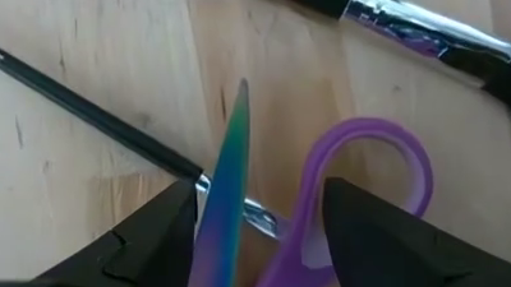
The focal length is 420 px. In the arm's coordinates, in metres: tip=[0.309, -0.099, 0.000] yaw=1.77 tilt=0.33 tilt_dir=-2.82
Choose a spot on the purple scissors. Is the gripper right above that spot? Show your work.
Purple scissors: at (368, 128)
Spot straight below the gripper: (259, 186)
Offset right in the image ≈ 0.030 m
Offset up in the image ≈ 0.017 m
Image right, in the arm's axes = (cos(yaw), sin(yaw)) = (cos(1.77), sin(1.77)) = (-0.198, 0.980)
Image up, in the arm's axes = (-sin(yaw), cos(yaw)) = (-0.980, -0.198)
Move = offset right × image right + offset up × image up = 0.030 × (-0.198, 0.980) + 0.017 × (-0.980, -0.198) = (-0.023, 0.026) m
New position = tip + move = (0.309, -0.099) + (-0.023, 0.026) = (0.286, -0.073) m
Length of the move = √((-0.023)² + 0.026²) = 0.035 m
Lined up (within 0.02 m)? 0.035 ≥ 0.02, so no
